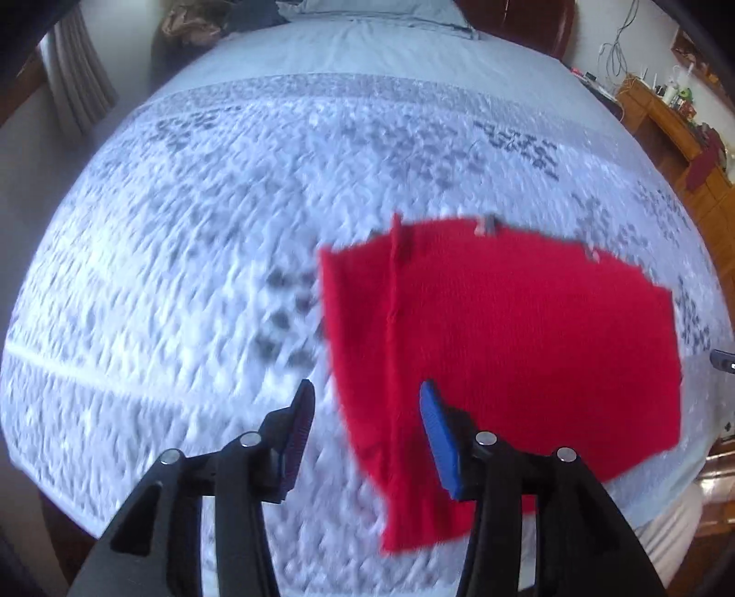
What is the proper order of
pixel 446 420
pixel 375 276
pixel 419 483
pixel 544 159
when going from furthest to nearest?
1. pixel 544 159
2. pixel 375 276
3. pixel 419 483
4. pixel 446 420

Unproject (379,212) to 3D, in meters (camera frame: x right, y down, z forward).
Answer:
(0.013, -0.105, 0.283)

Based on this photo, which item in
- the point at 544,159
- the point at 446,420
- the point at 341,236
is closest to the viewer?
the point at 446,420

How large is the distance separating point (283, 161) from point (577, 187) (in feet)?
1.583

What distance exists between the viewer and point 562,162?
0.387m

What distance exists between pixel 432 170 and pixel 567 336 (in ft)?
0.848

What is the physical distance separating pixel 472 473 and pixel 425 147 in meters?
0.408

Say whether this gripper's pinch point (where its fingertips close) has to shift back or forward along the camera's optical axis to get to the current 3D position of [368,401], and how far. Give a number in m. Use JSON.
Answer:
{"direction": "forward", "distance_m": 0.052}

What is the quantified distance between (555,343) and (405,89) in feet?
1.756

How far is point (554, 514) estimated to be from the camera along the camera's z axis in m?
0.046

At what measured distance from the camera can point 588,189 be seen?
0.360m

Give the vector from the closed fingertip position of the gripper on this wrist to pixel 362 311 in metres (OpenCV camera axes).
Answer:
(-0.003, -0.036, 0.080)

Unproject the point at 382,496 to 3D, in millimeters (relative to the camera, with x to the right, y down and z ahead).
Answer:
(11, 128, 167)

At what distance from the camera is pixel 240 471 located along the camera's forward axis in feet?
0.202

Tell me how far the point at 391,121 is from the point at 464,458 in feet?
1.514

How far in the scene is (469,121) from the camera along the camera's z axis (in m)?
0.407

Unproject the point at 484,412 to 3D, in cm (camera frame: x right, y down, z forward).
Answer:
(8.8, 7.4, 18.8)

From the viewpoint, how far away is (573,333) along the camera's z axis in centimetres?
23.0

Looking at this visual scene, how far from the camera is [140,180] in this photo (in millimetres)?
278

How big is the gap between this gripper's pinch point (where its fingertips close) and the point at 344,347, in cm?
6.8

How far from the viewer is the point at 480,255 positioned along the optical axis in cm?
25.9

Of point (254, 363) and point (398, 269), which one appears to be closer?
point (254, 363)

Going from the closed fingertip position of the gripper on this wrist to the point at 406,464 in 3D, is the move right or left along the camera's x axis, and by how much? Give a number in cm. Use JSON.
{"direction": "right", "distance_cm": 2.7}

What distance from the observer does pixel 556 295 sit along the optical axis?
9.80 inches

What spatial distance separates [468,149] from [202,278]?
0.405 metres

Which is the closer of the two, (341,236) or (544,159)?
(341,236)
